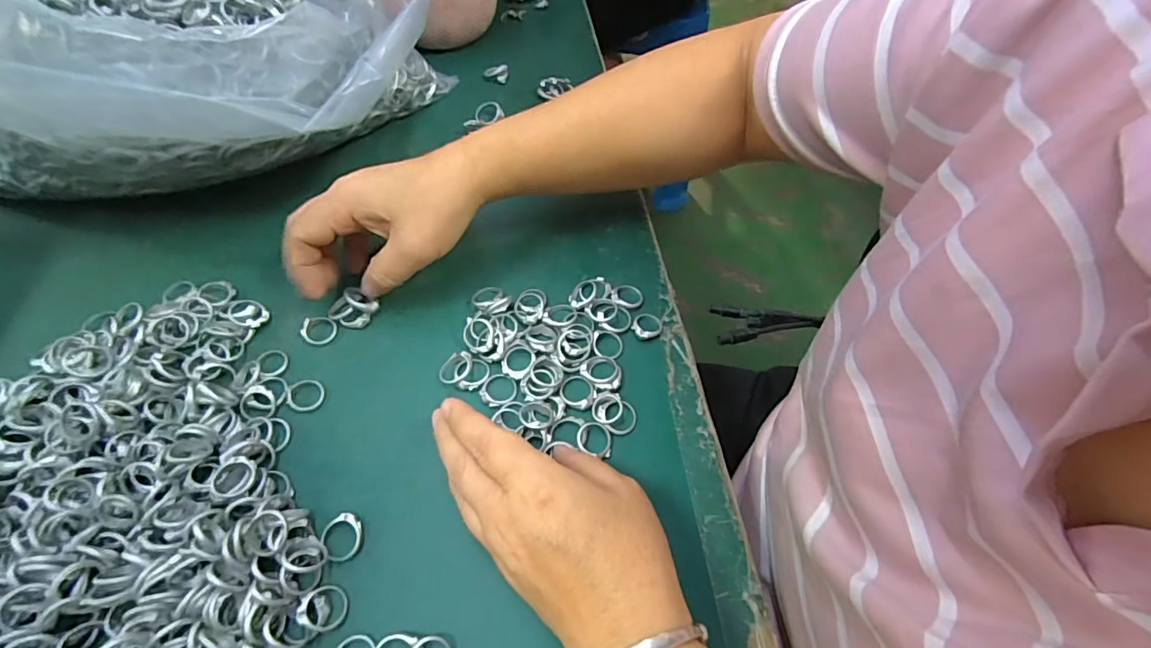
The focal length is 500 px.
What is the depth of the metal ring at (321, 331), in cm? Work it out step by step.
Endpoints: (299, 331), (338, 331)
True size ≈ 2.5 cm
Size in the image = 338 - 299 = 39 px
Distance = focal length · true size / size in the image = 500 · 2.5 / 39 = 32.1 cm
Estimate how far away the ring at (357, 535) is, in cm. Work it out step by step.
Endpoints: (342, 512), (342, 562)
True size ≈ 2.6 cm
Size in the image = 562 - 512 = 50 px
Distance = focal length · true size / size in the image = 500 · 2.6 / 50 = 26.0 cm
